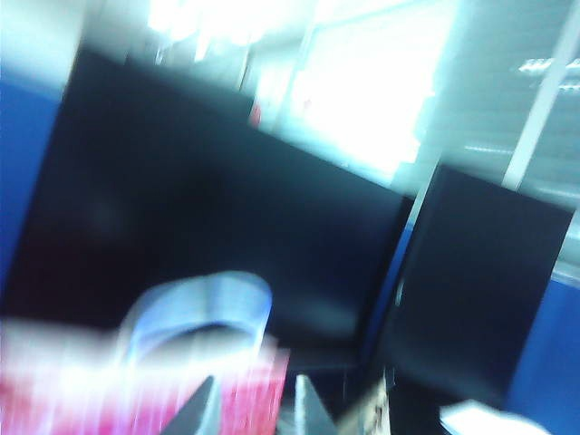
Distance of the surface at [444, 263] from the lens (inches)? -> Roughly 30.5 inches
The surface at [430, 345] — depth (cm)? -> Roughly 79.6 centimeters
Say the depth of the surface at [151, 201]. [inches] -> Roughly 18.9 inches
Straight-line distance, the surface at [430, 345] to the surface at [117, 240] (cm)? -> Roughly 60.6 centimeters
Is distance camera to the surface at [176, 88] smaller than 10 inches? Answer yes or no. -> No
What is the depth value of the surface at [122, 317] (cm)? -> Roughly 49.8 centimeters
